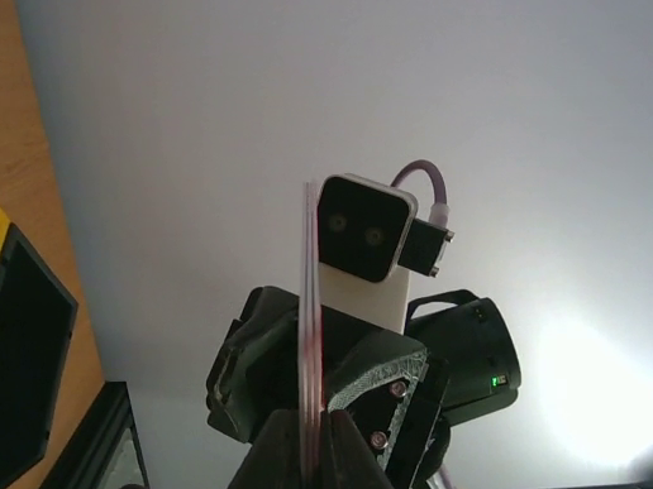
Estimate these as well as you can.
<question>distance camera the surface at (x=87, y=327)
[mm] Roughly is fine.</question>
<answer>633</answer>
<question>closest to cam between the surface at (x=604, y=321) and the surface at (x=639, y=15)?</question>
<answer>surface at (x=639, y=15)</answer>
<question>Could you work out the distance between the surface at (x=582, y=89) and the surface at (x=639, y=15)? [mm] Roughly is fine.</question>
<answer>105</answer>
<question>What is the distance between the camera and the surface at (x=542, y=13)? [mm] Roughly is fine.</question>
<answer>631</answer>
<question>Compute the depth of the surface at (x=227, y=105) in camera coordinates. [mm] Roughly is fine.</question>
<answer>626</answer>
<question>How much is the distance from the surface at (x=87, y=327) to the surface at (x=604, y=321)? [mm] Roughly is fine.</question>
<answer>749</answer>
